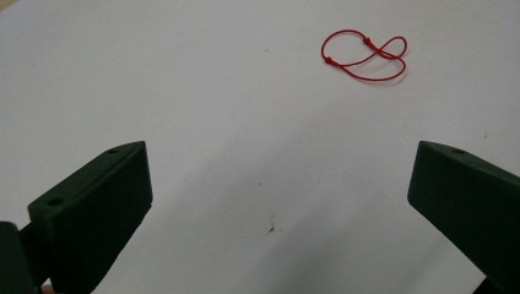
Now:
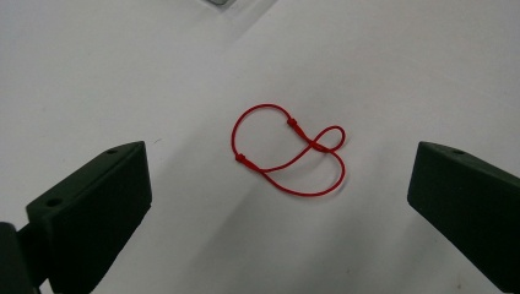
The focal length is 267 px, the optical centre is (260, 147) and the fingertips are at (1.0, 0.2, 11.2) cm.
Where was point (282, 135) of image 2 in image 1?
[358, 49]
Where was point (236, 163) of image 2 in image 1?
[324, 63]
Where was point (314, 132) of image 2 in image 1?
[382, 42]
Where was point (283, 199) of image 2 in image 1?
[357, 84]
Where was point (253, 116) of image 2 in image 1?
[337, 38]
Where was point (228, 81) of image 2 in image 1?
[318, 16]
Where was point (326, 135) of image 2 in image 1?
[391, 44]
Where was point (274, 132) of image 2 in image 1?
[352, 47]
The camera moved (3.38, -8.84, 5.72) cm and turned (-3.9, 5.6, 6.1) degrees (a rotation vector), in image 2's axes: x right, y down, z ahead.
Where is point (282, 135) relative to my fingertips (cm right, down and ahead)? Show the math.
In image 1: (358, 49)
Lens distortion: small
With the camera's turn undone = (358, 49) rotated by (3.9, -5.6, -6.1) degrees = (320, 22)
Disparity in y = 22 - 135 = -113 px
Pixels from centre = 22 - 147 = -125 px
Depth = (focal length · move down - pixels from centre · move ahead) / disparity = (267 · (-8.84) - (-125) · 5.72) / (-113) = (-2360.28 - (-715)) / (-113) = -1645.28 / (-113) = 14.6 cm
Right of the camera = (x - centre x) · depth / focal length = (282 - 260) · 14.6 / 267 = 1.2 cm
Down from the camera = (y - centre y) · depth / focal length = (135 - 147) · 14.6 / 267 = -0.7 cm
Offset = (right, down, depth) - fingertips = (1.2, -0.7, 14.6) - (1.0, 0.2, 11.2) = (0.2, -0.9, 3.4) cm
Is that point where the fingertips would close? no
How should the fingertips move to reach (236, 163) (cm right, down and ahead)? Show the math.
In image 1: (324, 63)
Lens distortion: small
With the camera's turn undone = (324, 63) rotated by (3.9, -5.6, -6.1) degrees = (288, 39)
Disparity in y = 39 - 163 = -124 px
Pixels from centre = 39 - 147 = -108 px
Depth = (focal length · move down - pixels from centre · move ahead) / disparity = (267 · (-8.84) - (-108) · 5.72) / (-124) = (-2360.28 - (-617.76)) / (-124) = -1742.52 / (-124) = 14.1 cm
Right of the camera = (x - centre x) · depth / focal length = (236 - 260) · 14.1 / 267 = -1.3 cm
Down from the camera = (y - centre y) · depth / focal length = (163 - 147) · 14.1 / 267 = 0.8 cm
Offset = (right, down, depth) - fingertips = (-1.3, 0.8, 14.1) - (1.0, 0.2, 11.2) = (-2.3, 0.6, 2.9) cm
Is that point where the fingertips would close? no
